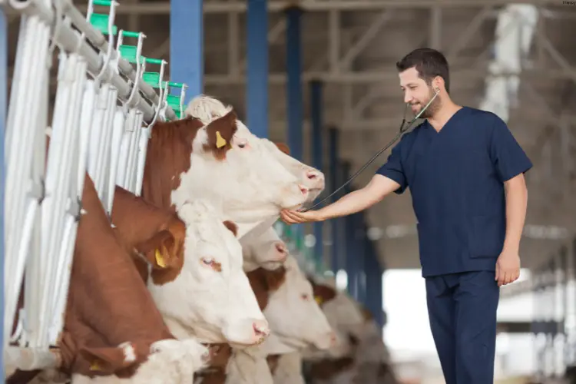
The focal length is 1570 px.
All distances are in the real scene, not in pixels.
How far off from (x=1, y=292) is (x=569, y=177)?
37644mm

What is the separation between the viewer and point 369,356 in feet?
65.3

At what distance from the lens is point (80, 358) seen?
4982mm

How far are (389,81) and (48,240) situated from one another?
25511 millimetres

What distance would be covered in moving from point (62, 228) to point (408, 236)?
62141mm

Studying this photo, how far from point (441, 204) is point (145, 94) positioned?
1456 mm

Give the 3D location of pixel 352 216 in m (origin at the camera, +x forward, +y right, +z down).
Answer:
(38.21, 1.58, 0.61)

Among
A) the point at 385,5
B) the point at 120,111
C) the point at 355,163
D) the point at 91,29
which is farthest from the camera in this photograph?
the point at 355,163

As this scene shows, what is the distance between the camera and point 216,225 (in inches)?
231

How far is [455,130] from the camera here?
22.0 ft

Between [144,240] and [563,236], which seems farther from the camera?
[563,236]

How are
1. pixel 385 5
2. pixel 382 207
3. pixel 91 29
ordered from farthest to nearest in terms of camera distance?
pixel 382 207
pixel 385 5
pixel 91 29

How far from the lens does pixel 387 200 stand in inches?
2089

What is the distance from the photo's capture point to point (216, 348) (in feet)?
21.4

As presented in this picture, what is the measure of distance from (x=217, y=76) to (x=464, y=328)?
19.5 meters

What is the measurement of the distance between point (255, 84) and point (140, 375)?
9405 millimetres

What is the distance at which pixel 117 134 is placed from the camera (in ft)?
21.2

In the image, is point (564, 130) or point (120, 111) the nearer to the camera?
point (120, 111)

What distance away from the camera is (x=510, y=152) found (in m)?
6.51

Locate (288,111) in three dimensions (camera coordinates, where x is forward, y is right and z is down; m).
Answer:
(20.53, 0.01, -1.05)

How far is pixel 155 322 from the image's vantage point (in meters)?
5.09

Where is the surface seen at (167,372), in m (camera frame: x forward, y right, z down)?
(4.99, -0.38, 0.58)

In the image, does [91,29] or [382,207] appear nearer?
[91,29]
